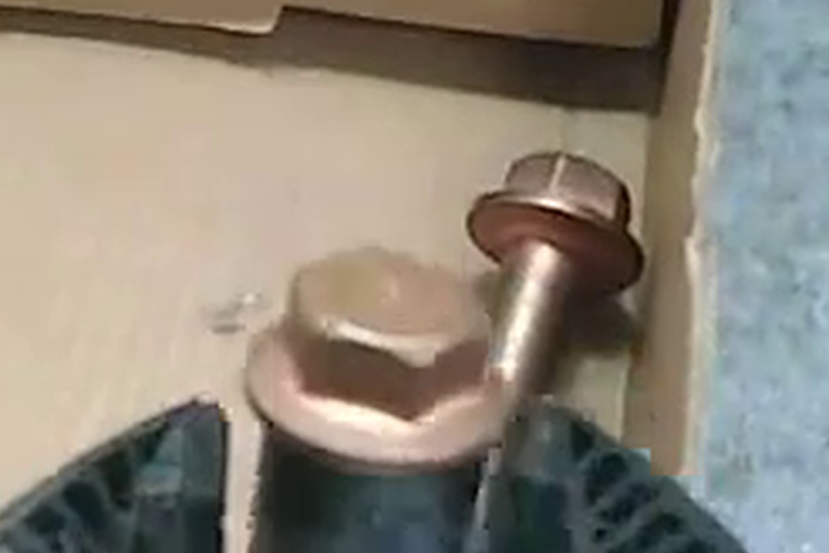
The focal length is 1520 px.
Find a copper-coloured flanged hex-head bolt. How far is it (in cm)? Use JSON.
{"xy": [554, 227], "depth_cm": 17.0}
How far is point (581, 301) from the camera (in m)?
0.17
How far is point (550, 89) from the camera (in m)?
0.20
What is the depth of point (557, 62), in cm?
19.9
